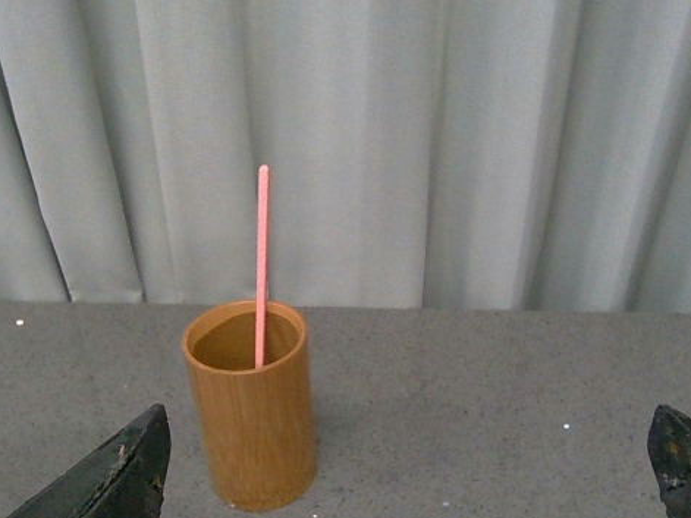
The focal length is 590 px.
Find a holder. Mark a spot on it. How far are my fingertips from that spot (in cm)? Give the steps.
Where the fingertips would meet: pixel (395, 420), depth: about 10.0 cm
Holder: pixel (254, 416), depth: about 36.9 cm
Ahead = object depth - fingertip depth = 36.9 - 10.0 = 26.9 cm
Right of the fingertips: about -6.8 cm
Down from the fingertips: about 5.8 cm
Distance = sqrt(ahead^2 + right^2 + down^2) = sqrt(26.9^2 + (-6.8)^2 + 5.8^2) = 28.3 cm
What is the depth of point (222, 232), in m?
0.602
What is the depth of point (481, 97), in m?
0.562
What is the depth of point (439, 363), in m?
0.568
